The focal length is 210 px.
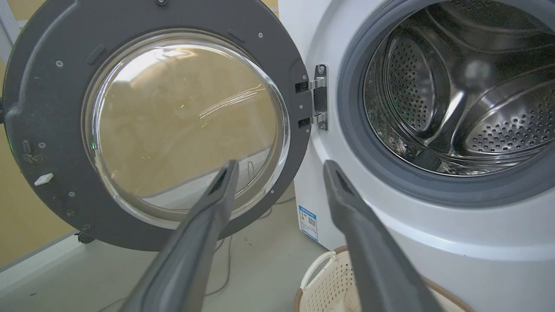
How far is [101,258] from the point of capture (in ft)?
2.468

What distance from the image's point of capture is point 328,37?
0.403 m

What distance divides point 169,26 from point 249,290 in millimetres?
651

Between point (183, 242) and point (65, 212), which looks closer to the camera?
point (183, 242)

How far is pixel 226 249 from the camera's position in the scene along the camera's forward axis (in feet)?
2.425

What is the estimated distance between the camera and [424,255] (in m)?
0.399

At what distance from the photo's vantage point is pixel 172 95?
336 millimetres

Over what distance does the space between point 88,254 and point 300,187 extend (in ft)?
2.792

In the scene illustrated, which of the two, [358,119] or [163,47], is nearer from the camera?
[163,47]

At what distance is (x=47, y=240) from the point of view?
2.458 feet

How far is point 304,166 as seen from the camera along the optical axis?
576 mm

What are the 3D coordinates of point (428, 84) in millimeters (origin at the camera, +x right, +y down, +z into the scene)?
(456, -213, 625)

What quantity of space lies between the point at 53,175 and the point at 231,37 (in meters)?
0.354

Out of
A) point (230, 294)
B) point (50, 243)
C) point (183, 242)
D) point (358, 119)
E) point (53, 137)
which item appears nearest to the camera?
point (183, 242)

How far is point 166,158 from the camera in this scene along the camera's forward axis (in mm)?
365

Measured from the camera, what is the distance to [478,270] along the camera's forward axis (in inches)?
13.05

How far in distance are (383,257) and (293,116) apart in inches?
15.30

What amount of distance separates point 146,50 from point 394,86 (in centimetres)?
71.9

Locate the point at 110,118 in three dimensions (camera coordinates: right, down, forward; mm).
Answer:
(-254, -56, 316)

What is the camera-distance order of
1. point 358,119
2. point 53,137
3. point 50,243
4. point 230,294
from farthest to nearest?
1. point 50,243
2. point 230,294
3. point 358,119
4. point 53,137

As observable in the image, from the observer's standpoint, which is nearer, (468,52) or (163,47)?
(163,47)

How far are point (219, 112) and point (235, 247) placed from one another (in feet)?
1.791

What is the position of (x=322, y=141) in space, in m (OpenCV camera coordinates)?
(0.111, -0.032, 0.512)
